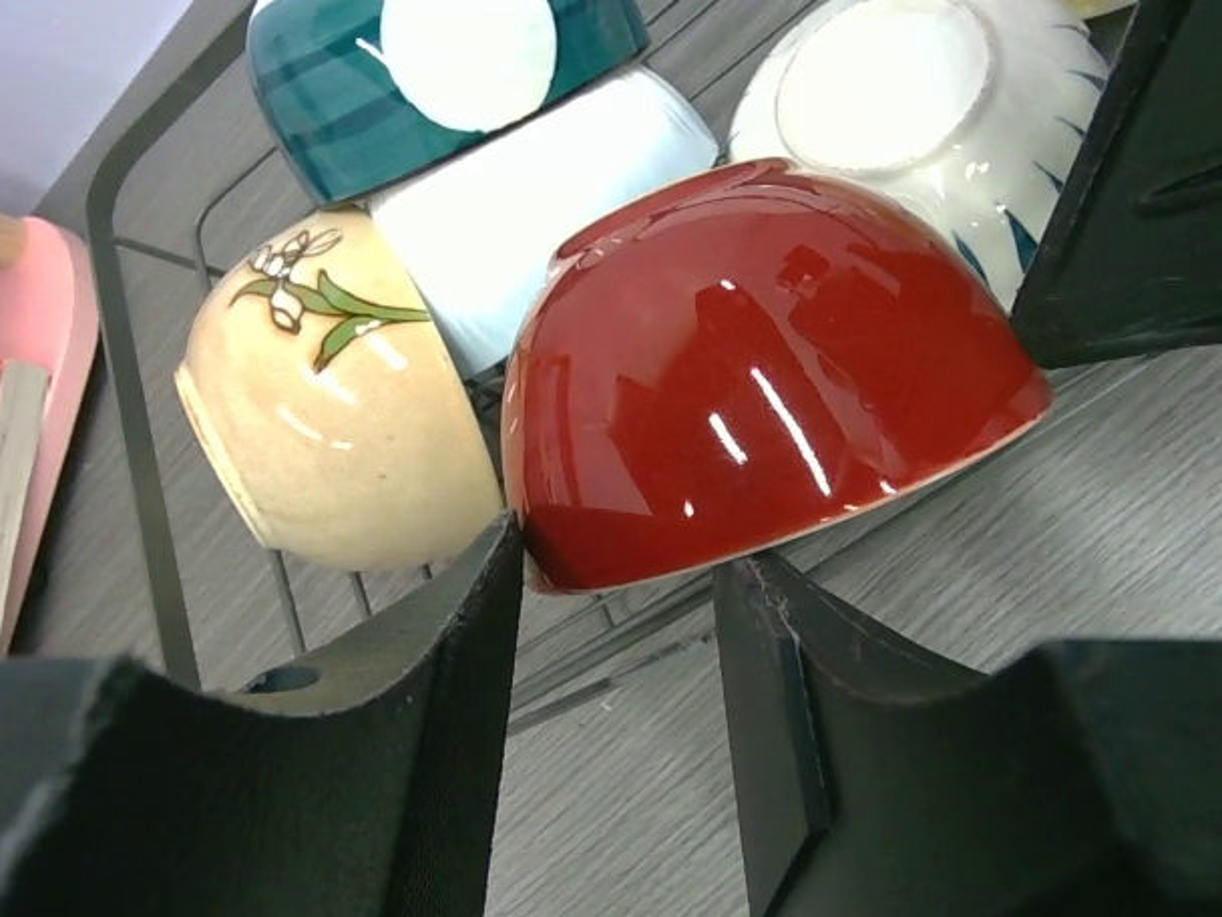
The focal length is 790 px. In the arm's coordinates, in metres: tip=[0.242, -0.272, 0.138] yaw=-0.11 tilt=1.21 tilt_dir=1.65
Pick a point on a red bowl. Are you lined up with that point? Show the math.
Red bowl: at (764, 377)
Spot straight below the gripper: (627, 535)
Offset right in the picture ≈ 0.035 m
Offset up in the picture ≈ 0.018 m
Picture right, in the arm's axes = (cos(yaw), sin(yaw)) = (cos(-0.11), sin(-0.11)) = (0.994, -0.110)
Picture up, in the arm's axes = (-sin(yaw), cos(yaw)) = (0.110, 0.994)
Move = offset right × picture right + offset up × picture up = 0.035 × (0.994, -0.110) + 0.018 × (0.110, 0.994) = (0.037, 0.014) m
New position = tip + move = (0.242, -0.272) + (0.037, 0.014) = (0.279, -0.258) m
Length of the move = √(0.037² + 0.014²) = 0.040 m
Lined up (within 0.02 m)? 0.040 ≥ 0.02, so no
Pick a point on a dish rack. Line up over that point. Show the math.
Dish rack: at (121, 334)
Spot straight below the gripper: (627, 535)
Offset right in the picture ≈ -0.392 m
Offset up in the picture ≈ 0.166 m
Picture right, in the arm's axes = (cos(yaw), sin(yaw)) = (cos(-0.11), sin(-0.11)) = (0.994, -0.110)
Picture up, in the arm's axes = (-sin(yaw), cos(yaw)) = (0.110, 0.994)
Move = offset right × picture right + offset up × picture up = -0.392 × (0.994, -0.110) + 0.166 × (0.110, 0.994) = (-0.371, 0.208) m
New position = tip + move = (0.242, -0.272) + (-0.371, 0.208) = (-0.129, -0.064) m
Length of the move = √((-0.371)² + 0.208²) = 0.425 m
Lined up before moving (within 0.02 m)? 0.425 ≥ 0.02, so no
